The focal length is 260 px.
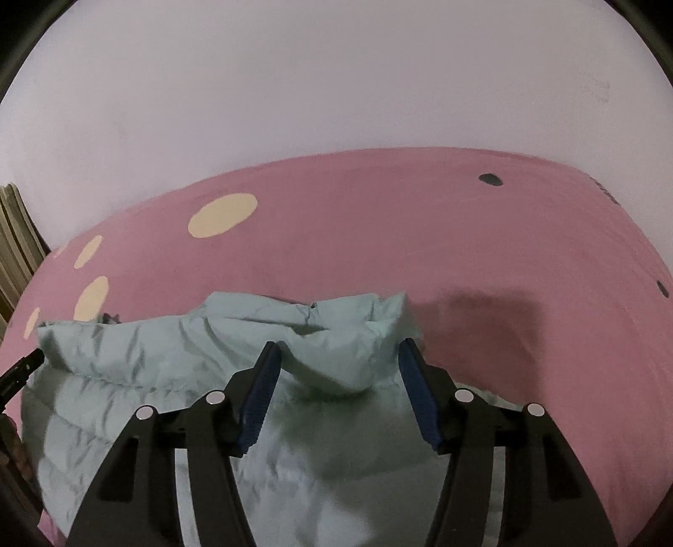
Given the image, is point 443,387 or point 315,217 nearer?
point 443,387

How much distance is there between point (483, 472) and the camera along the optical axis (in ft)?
0.14

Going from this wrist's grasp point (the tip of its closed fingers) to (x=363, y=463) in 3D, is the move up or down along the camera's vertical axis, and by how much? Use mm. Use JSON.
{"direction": "down", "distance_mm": 60}

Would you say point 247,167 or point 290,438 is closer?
point 290,438

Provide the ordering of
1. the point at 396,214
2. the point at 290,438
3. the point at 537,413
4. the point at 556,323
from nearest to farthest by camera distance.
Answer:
the point at 537,413 < the point at 290,438 < the point at 556,323 < the point at 396,214

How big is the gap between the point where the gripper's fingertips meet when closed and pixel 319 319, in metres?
0.03

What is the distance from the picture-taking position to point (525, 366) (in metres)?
0.14

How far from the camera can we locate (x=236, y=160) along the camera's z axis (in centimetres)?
40.9

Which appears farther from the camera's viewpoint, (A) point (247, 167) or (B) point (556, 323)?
(A) point (247, 167)

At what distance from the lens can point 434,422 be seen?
6.9 cm

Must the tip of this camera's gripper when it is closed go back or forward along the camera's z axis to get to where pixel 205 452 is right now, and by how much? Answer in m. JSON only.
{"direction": "back", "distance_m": 0.078}

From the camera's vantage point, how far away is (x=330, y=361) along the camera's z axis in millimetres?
128

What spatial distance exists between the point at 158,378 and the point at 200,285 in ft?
0.35

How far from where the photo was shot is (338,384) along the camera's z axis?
0.13 m

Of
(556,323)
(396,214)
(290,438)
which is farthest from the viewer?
(396,214)

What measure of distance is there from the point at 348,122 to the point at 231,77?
216mm

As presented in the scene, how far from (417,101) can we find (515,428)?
44.0 centimetres

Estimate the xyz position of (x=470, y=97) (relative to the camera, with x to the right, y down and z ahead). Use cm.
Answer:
(22.0, -31.3, 30.7)

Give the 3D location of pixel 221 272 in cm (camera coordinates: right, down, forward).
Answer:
(-11.9, -1.2, 24.0)

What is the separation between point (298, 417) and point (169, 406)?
0.10 m

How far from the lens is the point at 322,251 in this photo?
0.781 feet

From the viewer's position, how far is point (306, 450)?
0.404 feet

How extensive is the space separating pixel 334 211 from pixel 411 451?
0.24 m

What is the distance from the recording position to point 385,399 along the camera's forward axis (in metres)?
0.14

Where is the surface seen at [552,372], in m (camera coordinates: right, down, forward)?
(0.155, 0.065, 0.132)

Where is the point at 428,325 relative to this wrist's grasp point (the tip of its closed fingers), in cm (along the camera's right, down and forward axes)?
(6.3, -0.7, 4.7)

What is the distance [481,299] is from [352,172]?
242 millimetres
